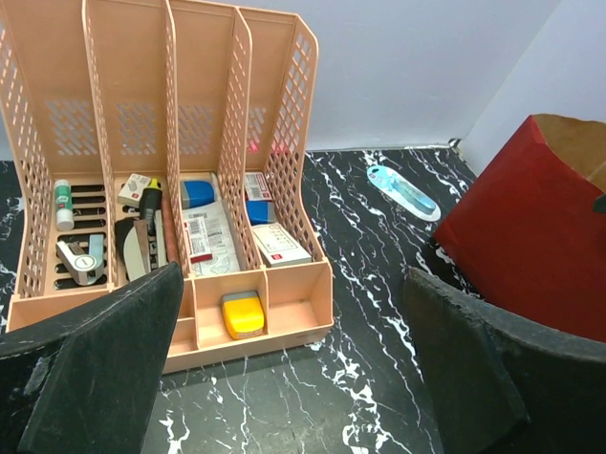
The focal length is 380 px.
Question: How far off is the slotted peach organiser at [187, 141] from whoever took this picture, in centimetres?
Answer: about 56.1 centimeters

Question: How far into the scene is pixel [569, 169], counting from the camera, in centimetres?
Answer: about 41.3 centimeters

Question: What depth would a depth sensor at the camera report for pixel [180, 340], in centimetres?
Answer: about 40.6 centimeters

